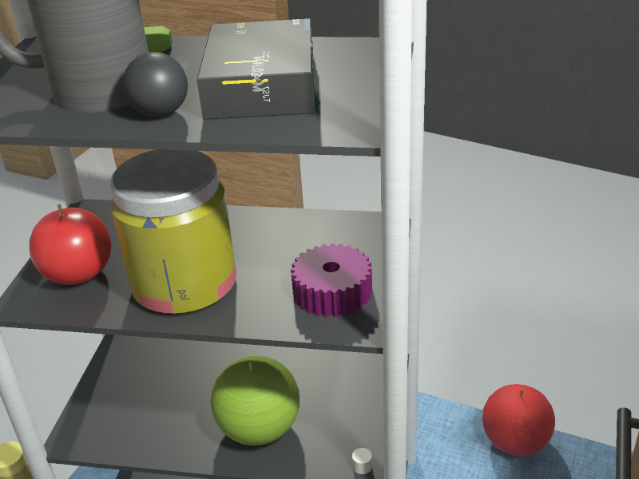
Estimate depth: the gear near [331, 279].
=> About 57.7 cm.
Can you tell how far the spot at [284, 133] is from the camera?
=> About 48.1 cm.
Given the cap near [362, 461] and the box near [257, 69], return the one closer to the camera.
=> The box.
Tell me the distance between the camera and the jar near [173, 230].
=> About 54.2 cm.
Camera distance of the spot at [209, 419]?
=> About 71.2 cm.
